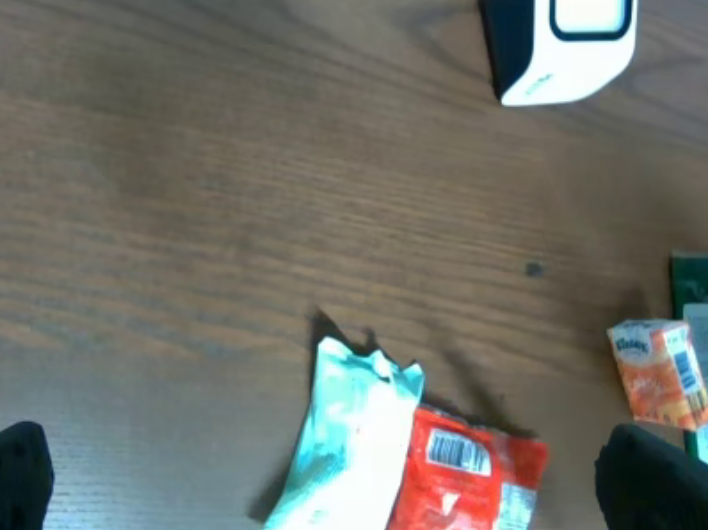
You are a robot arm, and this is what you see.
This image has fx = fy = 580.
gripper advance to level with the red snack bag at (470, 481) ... 190 millimeters.
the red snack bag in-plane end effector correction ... 95 millimeters right; 216 millimeters down.
